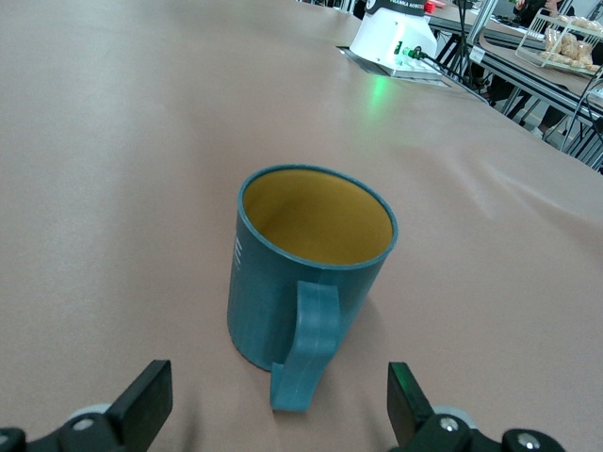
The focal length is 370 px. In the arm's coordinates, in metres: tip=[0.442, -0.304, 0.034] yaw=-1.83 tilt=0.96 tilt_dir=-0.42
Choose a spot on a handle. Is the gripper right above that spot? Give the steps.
Handle: at (294, 381)
Going straight down, the gripper lands at: (281, 368)
Error right in the picture ≈ 0.007 m
Error up in the picture ≈ -0.003 m
Picture right, in the arm's axes = (cos(yaw), sin(yaw)) = (cos(-1.83), sin(-1.83)) = (-0.256, -0.967)
Picture up, in the arm's axes = (-sin(yaw), cos(yaw)) = (0.967, -0.256)
Move = error right × picture right + error up × picture up = 0.007 × (-0.256, -0.967) + (-0.003) × (0.967, -0.256) = (-0.005, -0.006) m
New position = tip + move = (0.442, -0.304) + (-0.005, -0.006) = (0.437, -0.310) m
Distance to move = √((-0.005)² + (-0.006)²) = 0.008 m
Lined up (within 0.02 m)? 0.008 < 0.02, so yes
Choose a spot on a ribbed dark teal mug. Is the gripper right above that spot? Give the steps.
Ribbed dark teal mug: at (317, 234)
Going straight down, the gripper lands at: (281, 368)
Error right in the picture ≈ 0.019 m
Error up in the picture ≈ 0.089 m
Picture right, in the arm's axes = (cos(yaw), sin(yaw)) = (cos(-1.83), sin(-1.83)) = (-0.256, -0.967)
Picture up, in the arm's axes = (-sin(yaw), cos(yaw)) = (0.967, -0.256)
Move = error right × picture right + error up × picture up = 0.019 × (-0.256, -0.967) + 0.089 × (0.967, -0.256) = (0.081, -0.041) m
New position = tip + move = (0.442, -0.304) + (0.081, -0.041) = (0.523, -0.345) m
Distance to move = √(0.081² + (-0.041)²) = 0.091 m
Lined up (within 0.02 m)? 0.091 ≥ 0.02, so no
